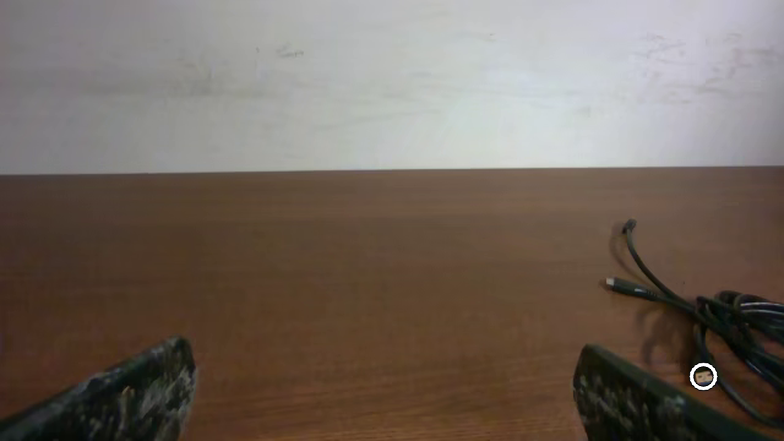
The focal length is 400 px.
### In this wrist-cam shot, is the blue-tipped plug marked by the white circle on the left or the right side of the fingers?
right

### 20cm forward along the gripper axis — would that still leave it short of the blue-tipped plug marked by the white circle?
no

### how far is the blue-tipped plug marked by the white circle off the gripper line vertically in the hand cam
16.8cm down

